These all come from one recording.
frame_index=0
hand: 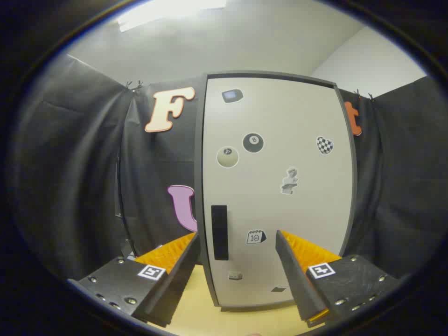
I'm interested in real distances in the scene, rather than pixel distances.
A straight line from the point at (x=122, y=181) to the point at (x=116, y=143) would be 25 cm long.
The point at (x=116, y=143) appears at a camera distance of 73 cm.
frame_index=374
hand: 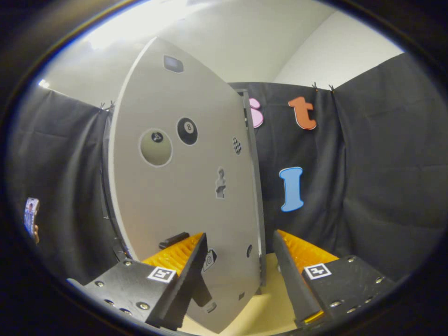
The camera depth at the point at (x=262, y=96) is 94 cm.
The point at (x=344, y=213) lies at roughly 85 cm from the camera.
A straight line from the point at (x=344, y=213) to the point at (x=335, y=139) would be 65 cm long.
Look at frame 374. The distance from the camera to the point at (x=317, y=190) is 92 cm.
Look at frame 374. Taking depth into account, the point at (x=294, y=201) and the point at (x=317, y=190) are 20 cm apart.
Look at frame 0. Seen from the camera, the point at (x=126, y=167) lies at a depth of 74 cm.
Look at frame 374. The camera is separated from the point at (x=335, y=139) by 86 cm.
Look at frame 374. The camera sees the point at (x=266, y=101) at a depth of 94 cm.
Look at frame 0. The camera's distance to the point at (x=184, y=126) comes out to 76 cm.
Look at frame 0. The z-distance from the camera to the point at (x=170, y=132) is 76 cm.
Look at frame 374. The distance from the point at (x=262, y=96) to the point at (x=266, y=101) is 6 cm.
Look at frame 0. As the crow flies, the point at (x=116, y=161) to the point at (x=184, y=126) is 47 cm.
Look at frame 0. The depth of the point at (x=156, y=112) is 78 cm.
